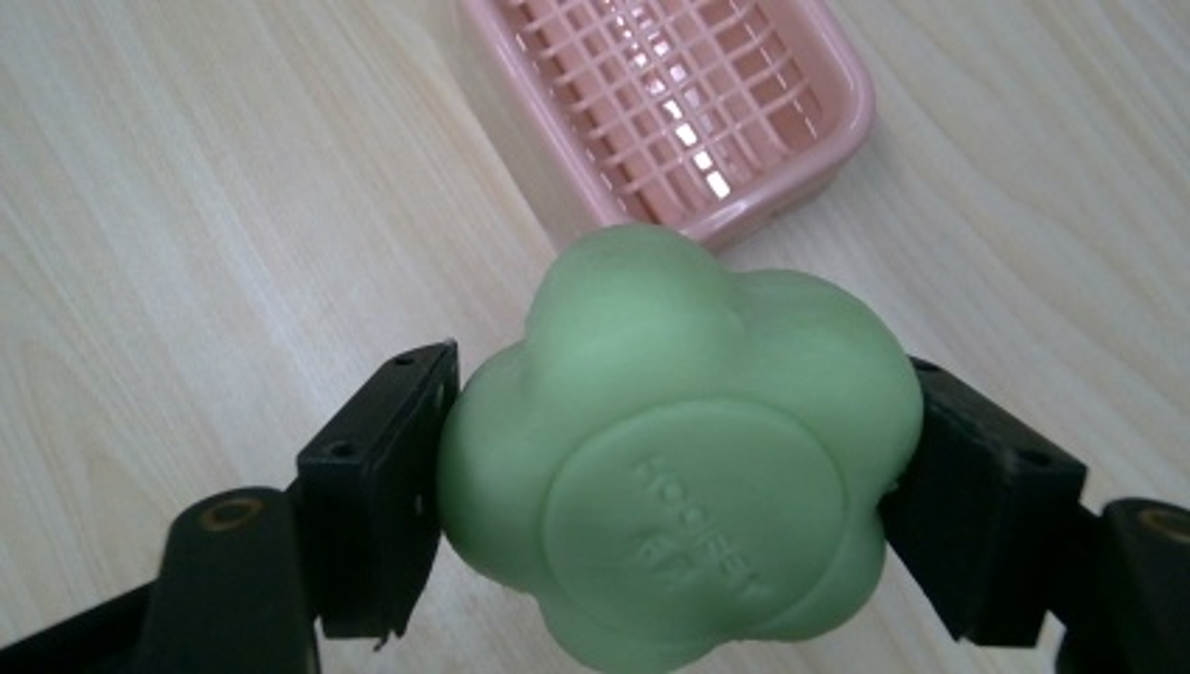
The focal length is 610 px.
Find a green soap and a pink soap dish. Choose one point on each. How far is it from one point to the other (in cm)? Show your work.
Green soap: pixel (680, 442), depth ≈ 6.9 cm
Pink soap dish: pixel (674, 110), depth ≈ 18.3 cm
Gap in the image plane ≈ 8.1 cm
Depth gap = 18.3 - 6.9 = 11.4 cm
Straight-line distance = sqrt(gap in the image plane^2 + depth gap^2) = sqrt(8.1^2 + 11.4^2) = 14.0 cm
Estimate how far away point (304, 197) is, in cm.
19.9
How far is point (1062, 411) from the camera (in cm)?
18.8
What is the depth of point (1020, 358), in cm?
18.9
